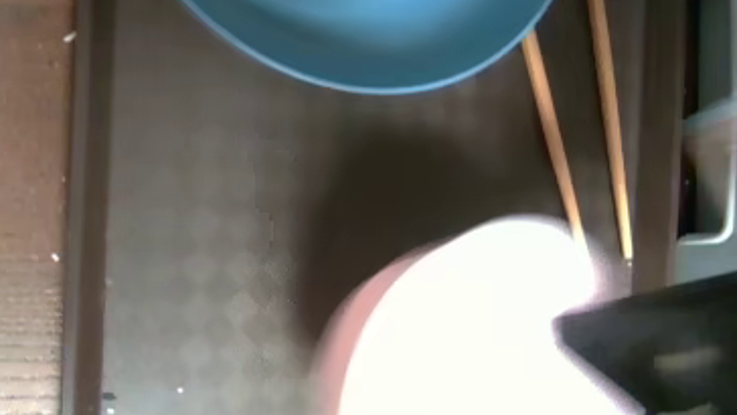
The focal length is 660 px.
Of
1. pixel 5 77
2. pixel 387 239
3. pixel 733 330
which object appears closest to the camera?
pixel 733 330

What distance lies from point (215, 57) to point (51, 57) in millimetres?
64

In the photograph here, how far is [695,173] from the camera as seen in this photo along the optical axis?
36.8 cm

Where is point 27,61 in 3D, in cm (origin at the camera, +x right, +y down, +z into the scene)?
(-12.9, -5.5, 23.7)

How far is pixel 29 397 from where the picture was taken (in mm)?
237

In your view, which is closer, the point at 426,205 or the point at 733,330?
the point at 733,330

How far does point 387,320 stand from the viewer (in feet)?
0.814

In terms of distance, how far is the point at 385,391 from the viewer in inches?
9.78

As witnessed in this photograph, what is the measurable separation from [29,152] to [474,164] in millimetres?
198

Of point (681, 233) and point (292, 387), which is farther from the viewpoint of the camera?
point (681, 233)

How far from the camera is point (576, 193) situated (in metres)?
0.348

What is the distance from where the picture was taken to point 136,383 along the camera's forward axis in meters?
0.254

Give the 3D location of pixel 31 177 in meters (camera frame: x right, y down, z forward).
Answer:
(-0.128, -0.012, 0.238)

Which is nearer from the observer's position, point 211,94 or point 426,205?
point 211,94

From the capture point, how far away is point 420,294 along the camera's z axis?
9.96 inches

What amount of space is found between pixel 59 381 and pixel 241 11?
16.4 centimetres

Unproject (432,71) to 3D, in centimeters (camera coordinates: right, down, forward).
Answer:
(2.5, -5.4, 27.0)

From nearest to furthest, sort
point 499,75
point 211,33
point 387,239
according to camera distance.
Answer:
point 211,33, point 387,239, point 499,75

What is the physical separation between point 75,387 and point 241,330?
0.228ft

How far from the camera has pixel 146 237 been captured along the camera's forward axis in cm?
25.6

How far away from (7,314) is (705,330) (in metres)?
0.236

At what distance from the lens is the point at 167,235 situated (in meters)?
0.260

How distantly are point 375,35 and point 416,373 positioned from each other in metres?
0.145
